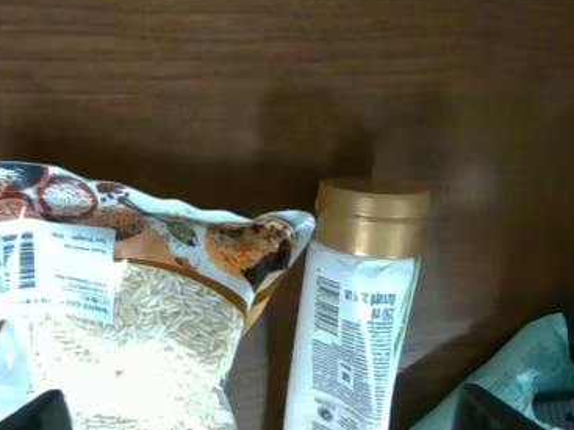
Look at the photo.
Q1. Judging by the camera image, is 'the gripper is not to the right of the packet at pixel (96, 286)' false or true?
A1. false

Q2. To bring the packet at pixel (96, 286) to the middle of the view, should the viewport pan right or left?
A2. left

